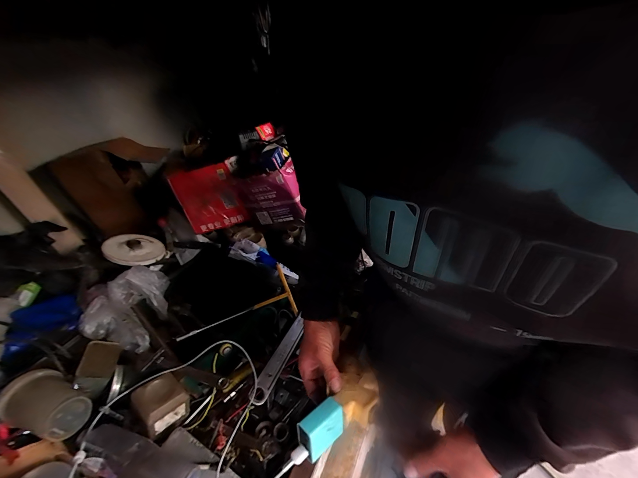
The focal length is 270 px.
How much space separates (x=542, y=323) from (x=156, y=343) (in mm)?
777

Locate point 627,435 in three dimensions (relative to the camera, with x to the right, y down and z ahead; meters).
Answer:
(0.272, 0.174, 0.241)

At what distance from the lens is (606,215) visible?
0.152 meters

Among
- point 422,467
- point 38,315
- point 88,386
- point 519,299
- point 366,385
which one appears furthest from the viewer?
point 38,315

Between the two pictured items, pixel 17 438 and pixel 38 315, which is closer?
pixel 17 438

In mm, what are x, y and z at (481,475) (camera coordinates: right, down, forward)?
(181, 263, 304)

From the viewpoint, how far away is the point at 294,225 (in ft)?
2.696

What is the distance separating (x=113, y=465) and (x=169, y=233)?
0.617 m

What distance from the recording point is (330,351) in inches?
17.26

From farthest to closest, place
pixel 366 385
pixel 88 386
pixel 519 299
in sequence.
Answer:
pixel 88 386, pixel 366 385, pixel 519 299

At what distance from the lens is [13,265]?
0.670 meters

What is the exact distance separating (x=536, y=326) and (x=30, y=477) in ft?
2.503

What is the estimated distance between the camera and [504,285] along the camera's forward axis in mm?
216

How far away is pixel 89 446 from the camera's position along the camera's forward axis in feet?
1.524

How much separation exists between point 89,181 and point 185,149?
1.231 feet

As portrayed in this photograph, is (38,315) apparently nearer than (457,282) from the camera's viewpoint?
No

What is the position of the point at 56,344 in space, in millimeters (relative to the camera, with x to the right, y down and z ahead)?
(-629, 252, 654)

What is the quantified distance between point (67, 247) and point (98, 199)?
236 mm

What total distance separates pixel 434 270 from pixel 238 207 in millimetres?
710

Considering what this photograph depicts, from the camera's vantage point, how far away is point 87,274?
0.761 metres

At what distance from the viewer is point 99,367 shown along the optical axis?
0.591m

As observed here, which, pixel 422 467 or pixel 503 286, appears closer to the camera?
pixel 503 286

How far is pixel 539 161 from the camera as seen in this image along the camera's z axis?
158 millimetres
